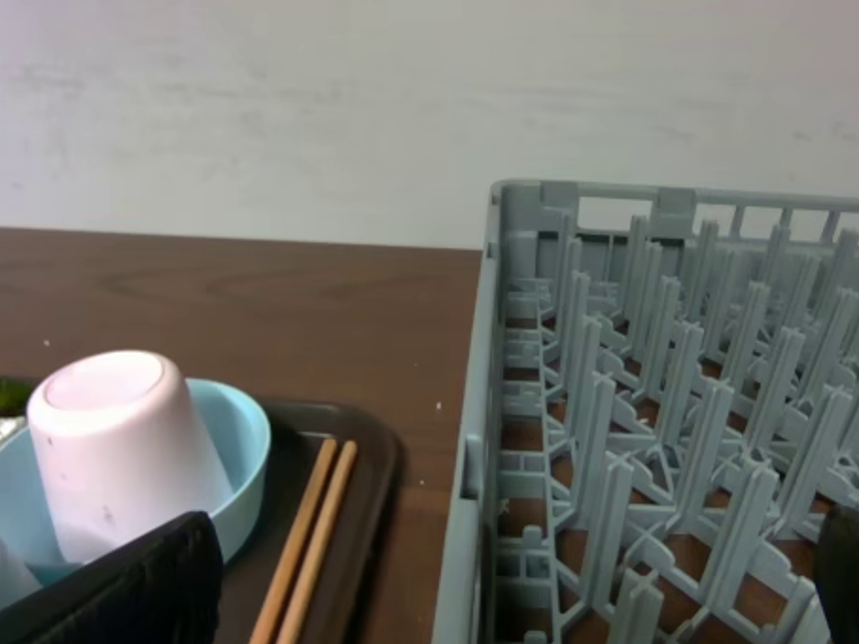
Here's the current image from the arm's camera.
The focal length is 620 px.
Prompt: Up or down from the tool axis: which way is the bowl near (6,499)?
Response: down

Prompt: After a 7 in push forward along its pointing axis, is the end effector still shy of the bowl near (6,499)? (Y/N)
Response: N

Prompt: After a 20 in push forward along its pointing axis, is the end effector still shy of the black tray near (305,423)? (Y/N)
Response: N

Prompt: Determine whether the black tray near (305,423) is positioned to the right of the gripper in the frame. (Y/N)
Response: N

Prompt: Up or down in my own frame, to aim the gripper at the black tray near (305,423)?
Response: down

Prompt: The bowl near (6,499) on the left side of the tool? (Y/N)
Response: Y

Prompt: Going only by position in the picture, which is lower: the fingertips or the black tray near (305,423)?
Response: the fingertips

